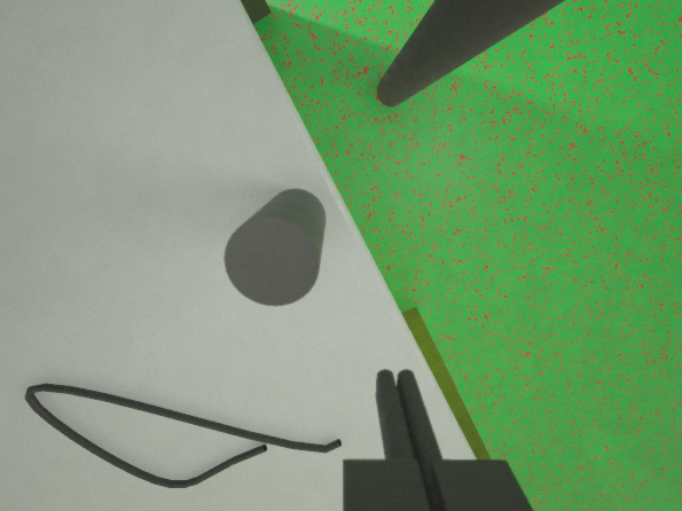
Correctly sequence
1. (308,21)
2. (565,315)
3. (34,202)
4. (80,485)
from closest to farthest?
1. (34,202)
2. (80,485)
3. (308,21)
4. (565,315)

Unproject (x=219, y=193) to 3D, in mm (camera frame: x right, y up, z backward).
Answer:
(-62, 31, -160)

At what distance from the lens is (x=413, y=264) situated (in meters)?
1.131

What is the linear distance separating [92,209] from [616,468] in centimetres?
213.1

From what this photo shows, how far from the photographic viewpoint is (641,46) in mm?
928

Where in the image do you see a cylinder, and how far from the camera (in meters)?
[277,249], 0.101 meters

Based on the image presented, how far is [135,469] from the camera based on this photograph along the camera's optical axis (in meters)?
0.219

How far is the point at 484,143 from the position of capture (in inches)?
39.55

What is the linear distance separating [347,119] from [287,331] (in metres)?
0.911

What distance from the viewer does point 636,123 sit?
0.993 meters

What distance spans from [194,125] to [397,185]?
3.081 feet

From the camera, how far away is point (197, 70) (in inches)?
5.61

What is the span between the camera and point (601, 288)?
1.172m

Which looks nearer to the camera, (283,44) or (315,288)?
(315,288)

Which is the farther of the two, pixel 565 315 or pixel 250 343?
pixel 565 315

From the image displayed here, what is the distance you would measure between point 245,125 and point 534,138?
43.42 inches

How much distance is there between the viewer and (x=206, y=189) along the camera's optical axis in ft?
0.524

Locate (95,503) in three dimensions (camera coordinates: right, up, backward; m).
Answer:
(-0.185, -0.186, -0.234)
